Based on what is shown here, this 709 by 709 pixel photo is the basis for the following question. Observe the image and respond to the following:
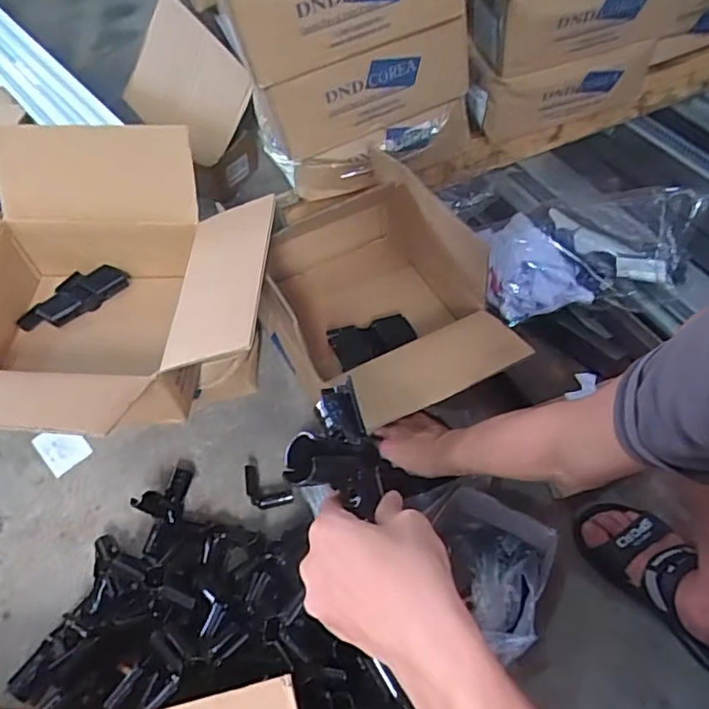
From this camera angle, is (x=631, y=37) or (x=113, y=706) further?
(x=631, y=37)

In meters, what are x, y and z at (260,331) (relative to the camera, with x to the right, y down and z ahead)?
(-0.161, -0.039, 1.013)

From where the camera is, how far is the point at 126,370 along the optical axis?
952mm

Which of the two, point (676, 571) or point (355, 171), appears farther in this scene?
point (355, 171)

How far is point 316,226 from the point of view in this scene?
0.997m

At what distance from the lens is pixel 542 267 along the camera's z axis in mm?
937

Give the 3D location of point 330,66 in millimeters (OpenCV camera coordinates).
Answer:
(-33, -404, 825)

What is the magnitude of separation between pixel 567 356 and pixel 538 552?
0.329 metres

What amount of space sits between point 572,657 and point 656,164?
95.1 cm

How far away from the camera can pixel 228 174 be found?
127.5cm

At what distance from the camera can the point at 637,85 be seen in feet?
3.714

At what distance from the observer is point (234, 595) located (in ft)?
2.500

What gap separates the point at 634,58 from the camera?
40.58 inches

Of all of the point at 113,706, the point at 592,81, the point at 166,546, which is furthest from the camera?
the point at 592,81

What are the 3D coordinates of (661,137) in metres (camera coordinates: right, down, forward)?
(0.661, -0.467, 1.267)

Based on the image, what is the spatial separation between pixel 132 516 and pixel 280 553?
250 millimetres

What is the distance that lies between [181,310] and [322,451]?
1.805ft

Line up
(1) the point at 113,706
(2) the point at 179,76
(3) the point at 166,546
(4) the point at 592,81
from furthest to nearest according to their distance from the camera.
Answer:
(2) the point at 179,76 → (4) the point at 592,81 → (3) the point at 166,546 → (1) the point at 113,706

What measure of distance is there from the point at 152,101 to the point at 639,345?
3.963 feet

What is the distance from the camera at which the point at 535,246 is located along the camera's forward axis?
0.950 m

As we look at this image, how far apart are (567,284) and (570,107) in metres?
0.374

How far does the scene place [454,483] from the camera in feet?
2.521

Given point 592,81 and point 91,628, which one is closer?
point 91,628
